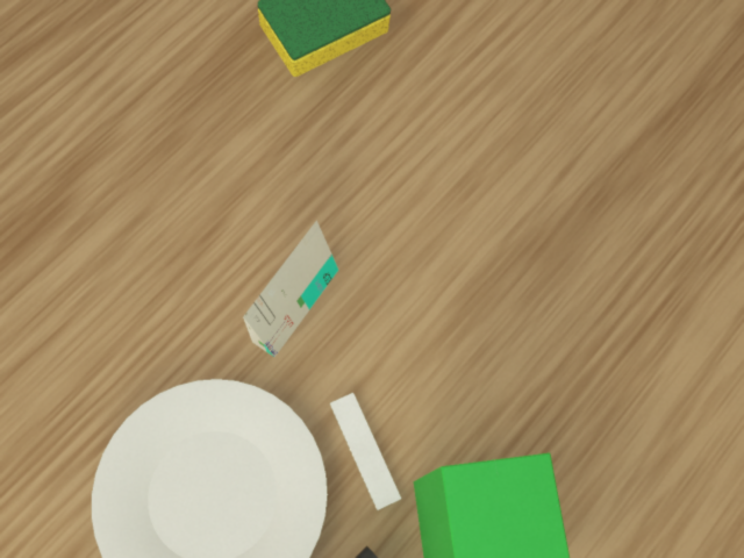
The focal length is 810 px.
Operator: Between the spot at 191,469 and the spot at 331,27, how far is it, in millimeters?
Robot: 335
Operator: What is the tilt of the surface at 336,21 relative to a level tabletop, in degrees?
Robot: 0
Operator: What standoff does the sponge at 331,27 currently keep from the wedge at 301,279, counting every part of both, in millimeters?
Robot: 146
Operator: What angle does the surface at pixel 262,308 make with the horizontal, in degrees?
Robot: 75
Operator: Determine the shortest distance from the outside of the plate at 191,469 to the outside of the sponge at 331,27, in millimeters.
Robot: 241
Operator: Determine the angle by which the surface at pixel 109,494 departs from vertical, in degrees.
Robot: 74
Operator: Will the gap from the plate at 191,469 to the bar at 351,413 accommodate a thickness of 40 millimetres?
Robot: Nope
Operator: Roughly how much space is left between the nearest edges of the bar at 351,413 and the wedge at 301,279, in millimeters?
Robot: 50
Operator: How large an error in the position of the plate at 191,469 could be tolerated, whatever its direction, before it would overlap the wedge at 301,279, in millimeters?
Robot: 26
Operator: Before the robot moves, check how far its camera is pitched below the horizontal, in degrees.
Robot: 72
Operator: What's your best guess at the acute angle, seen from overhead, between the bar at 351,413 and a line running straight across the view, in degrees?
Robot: 65
